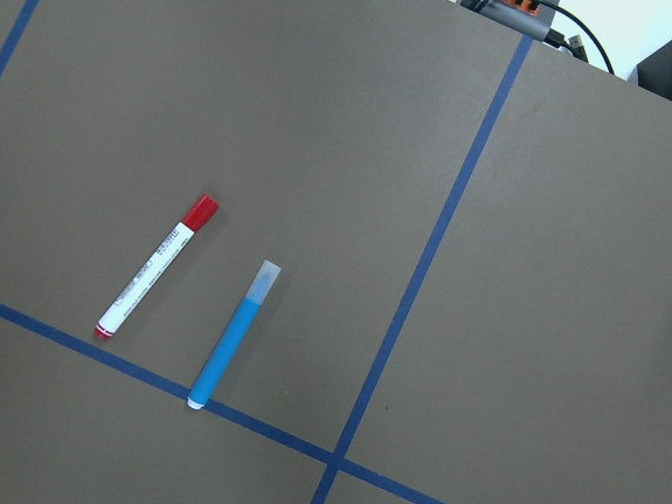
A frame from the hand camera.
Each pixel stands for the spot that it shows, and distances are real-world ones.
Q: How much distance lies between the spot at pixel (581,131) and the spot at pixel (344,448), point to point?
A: Approx. 34.0 cm.
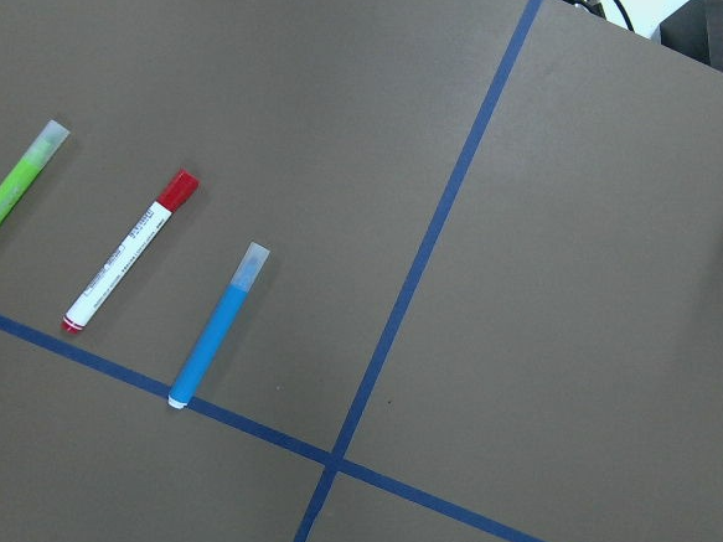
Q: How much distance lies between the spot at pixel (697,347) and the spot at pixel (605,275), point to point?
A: Approx. 9.3 cm.
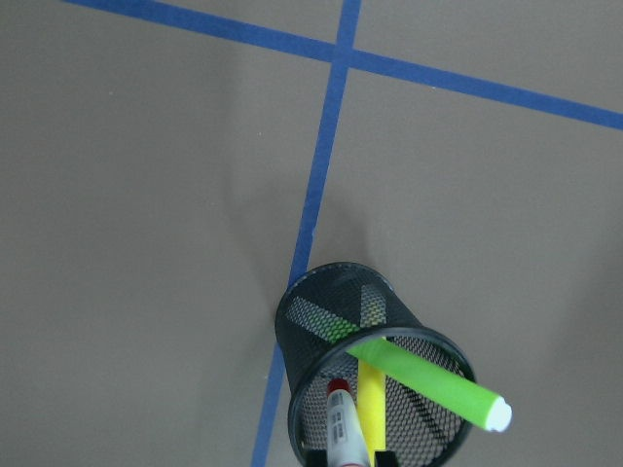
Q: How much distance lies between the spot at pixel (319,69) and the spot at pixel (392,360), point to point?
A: Approx. 15.9 cm.
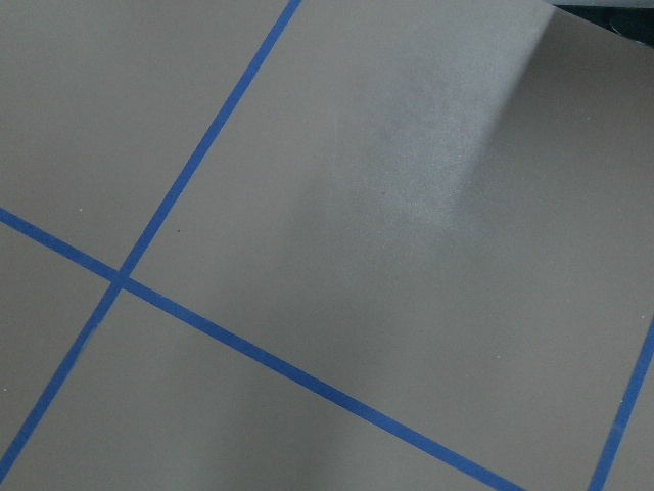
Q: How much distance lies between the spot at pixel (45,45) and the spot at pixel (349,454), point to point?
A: Approx. 43.9 cm.
